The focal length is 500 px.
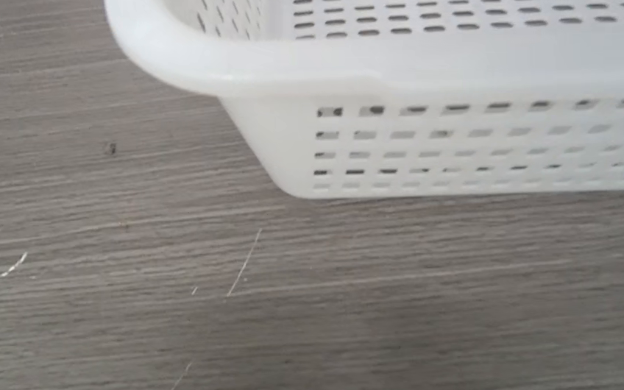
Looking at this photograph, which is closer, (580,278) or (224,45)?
(224,45)

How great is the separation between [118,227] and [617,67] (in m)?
0.170

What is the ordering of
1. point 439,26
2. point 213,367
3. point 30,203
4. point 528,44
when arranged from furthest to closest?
1. point 439,26
2. point 30,203
3. point 213,367
4. point 528,44

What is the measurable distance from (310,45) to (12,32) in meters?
0.244

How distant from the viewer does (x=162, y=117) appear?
0.225 metres

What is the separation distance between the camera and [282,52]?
96 mm

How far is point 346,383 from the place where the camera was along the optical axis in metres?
0.168

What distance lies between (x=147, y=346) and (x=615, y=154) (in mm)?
161

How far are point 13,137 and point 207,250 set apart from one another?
0.376ft

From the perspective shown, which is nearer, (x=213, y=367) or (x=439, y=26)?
(x=213, y=367)

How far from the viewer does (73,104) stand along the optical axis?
0.229m

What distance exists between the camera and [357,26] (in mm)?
247

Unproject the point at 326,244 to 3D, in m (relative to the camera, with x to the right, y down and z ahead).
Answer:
(0.004, 0.017, 0.192)

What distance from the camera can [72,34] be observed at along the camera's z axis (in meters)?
0.256

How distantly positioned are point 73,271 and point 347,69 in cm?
14.3

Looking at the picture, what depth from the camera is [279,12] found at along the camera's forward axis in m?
0.252

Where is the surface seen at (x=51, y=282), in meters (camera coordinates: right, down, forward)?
(-0.101, 0.031, 0.183)

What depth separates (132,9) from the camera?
0.339 ft

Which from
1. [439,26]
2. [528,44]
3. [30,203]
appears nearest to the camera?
[528,44]

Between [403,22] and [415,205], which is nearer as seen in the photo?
[415,205]

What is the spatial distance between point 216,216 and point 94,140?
0.073m

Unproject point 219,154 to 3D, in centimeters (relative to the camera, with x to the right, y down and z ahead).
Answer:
(-4.2, -1.7, 21.3)

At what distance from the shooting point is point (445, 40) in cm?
9.8
